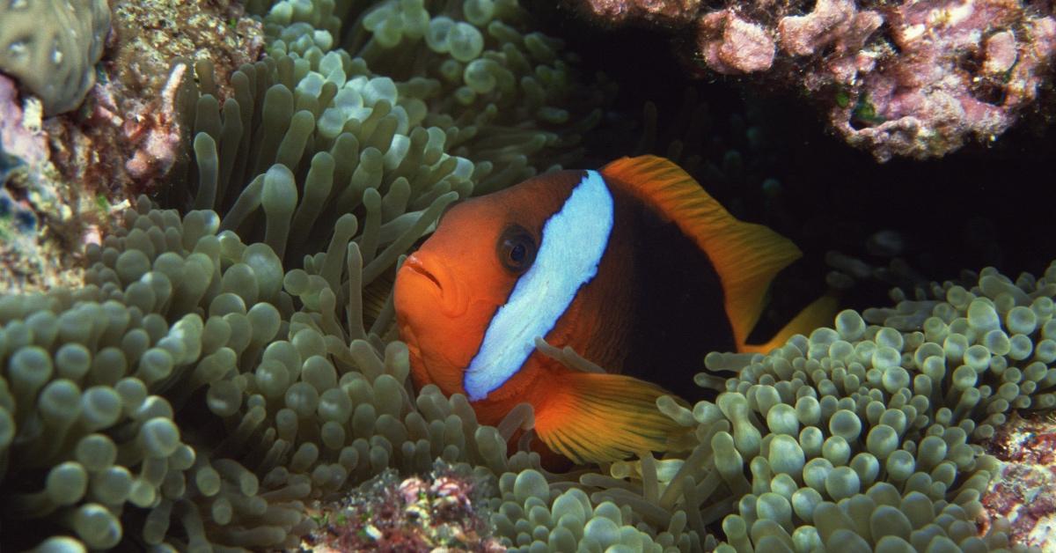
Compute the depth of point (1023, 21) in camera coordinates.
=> approximately 7.8 inches
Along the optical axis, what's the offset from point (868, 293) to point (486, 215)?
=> approximately -2.7 inches
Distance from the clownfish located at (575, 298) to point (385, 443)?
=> approximately 1.9 inches
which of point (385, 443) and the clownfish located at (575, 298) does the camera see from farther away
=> the clownfish located at (575, 298)
